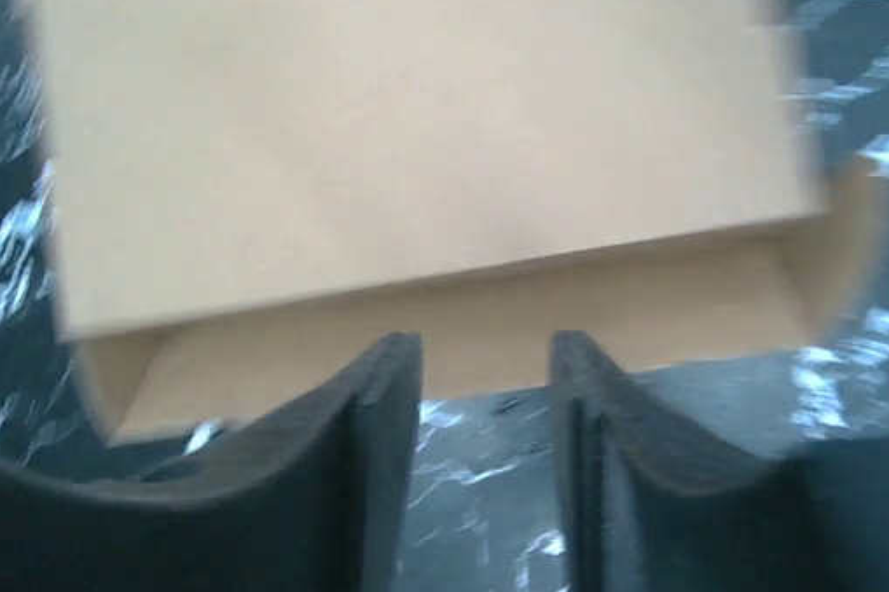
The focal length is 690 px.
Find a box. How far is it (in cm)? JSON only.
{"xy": [444, 89], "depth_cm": 22.7}
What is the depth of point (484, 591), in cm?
28.6
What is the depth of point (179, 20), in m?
0.238
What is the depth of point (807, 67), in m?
0.275
